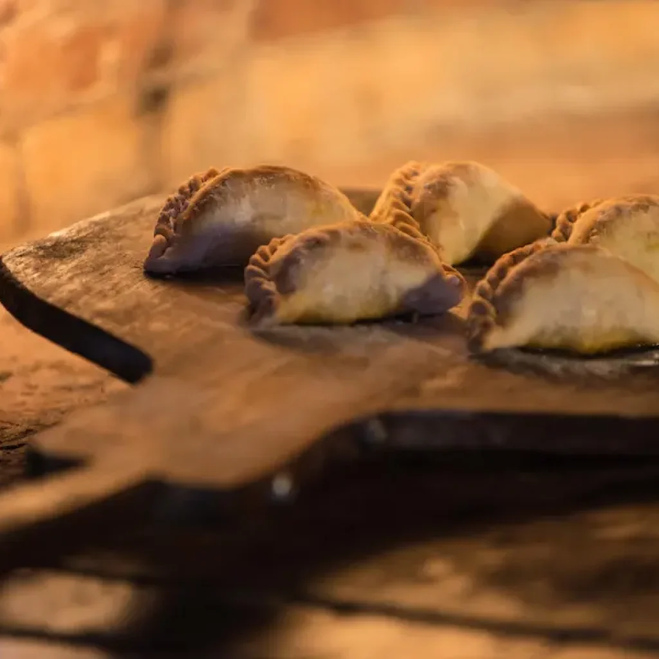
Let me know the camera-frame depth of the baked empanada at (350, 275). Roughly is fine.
31 inches
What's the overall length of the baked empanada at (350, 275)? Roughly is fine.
4 inches
